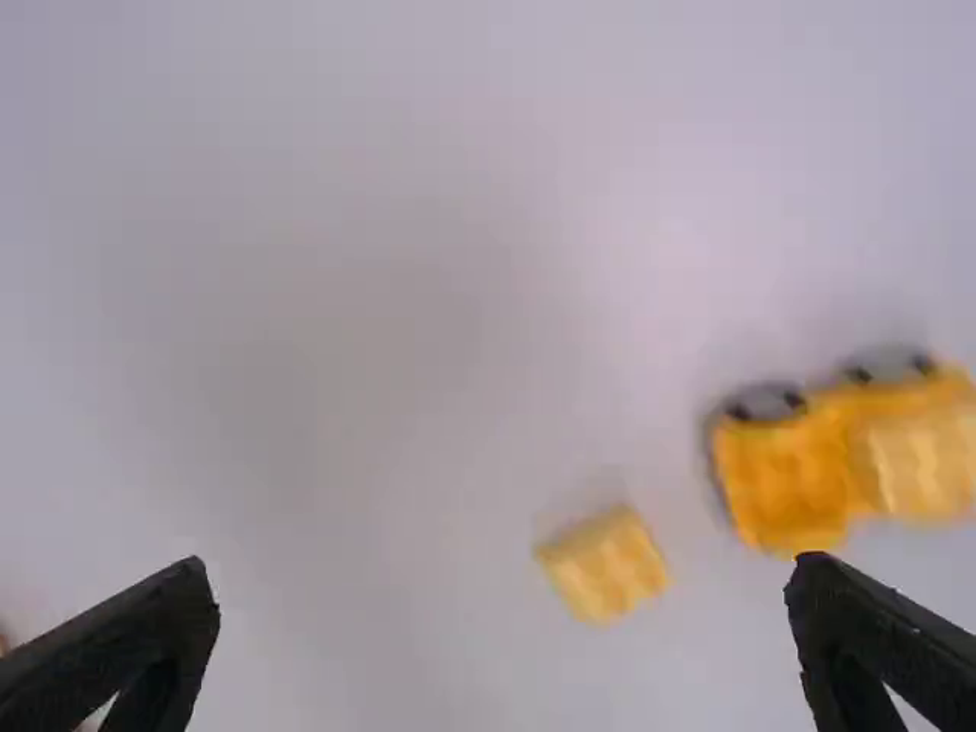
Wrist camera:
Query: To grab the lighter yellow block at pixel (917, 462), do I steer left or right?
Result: right
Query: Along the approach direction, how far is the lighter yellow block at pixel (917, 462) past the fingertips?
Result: 10.2 centimetres
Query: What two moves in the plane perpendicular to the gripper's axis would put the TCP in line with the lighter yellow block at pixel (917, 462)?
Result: right 14.6 centimetres, down 4.7 centimetres
